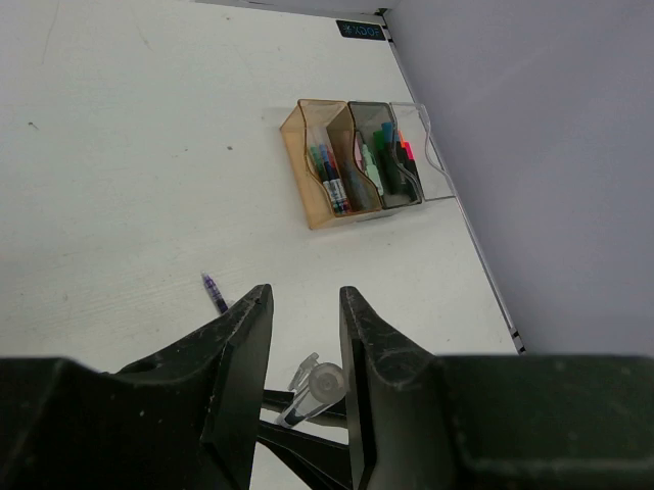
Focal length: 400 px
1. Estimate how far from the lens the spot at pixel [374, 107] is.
58.5 cm
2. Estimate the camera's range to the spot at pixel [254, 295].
13.1 cm
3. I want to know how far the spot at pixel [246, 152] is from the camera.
52.0 cm
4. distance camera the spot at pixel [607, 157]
57.3 cm
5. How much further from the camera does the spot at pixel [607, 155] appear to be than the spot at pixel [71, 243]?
18.3 cm
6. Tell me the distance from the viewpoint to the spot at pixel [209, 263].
45.6 cm
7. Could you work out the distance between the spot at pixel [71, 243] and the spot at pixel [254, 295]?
34.1 cm
